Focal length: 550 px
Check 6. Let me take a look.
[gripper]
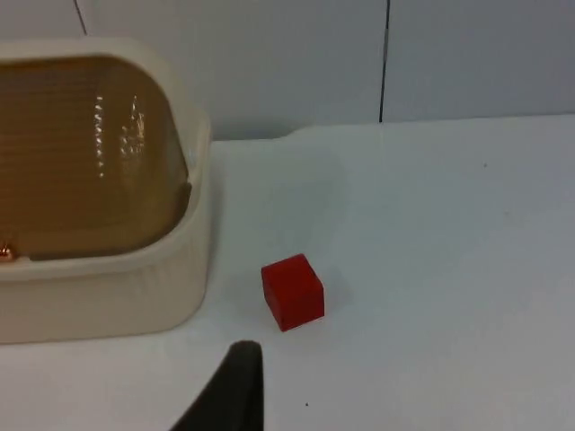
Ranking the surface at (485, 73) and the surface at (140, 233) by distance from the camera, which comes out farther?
The surface at (485, 73)
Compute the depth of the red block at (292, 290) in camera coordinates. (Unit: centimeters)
53.5 cm
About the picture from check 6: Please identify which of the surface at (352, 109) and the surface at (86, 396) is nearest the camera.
The surface at (86, 396)
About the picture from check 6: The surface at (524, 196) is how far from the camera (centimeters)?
68.1 cm
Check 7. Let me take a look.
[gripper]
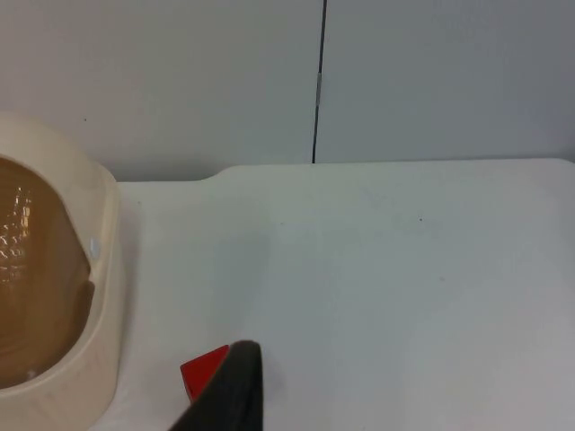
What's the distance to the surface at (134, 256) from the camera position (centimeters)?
64.2 cm
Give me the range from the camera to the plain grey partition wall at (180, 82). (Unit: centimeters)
64.5 cm
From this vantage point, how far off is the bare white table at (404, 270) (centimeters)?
63.6 cm
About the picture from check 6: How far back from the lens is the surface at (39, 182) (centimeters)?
45.4 cm
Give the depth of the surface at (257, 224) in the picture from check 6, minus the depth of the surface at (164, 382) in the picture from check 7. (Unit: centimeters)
13.9 cm
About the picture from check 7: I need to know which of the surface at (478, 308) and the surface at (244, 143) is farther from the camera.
The surface at (244, 143)
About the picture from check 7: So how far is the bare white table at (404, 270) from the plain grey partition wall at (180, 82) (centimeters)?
34.3 cm
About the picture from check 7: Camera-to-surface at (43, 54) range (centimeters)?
60.8 cm
